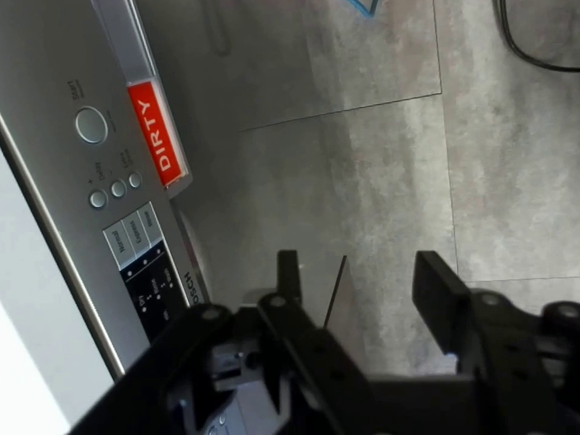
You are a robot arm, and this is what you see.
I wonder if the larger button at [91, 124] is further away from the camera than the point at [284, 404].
Yes
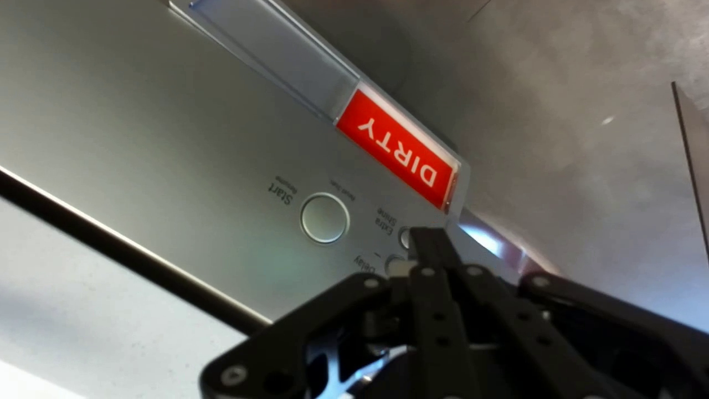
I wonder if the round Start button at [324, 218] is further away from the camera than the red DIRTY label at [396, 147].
No
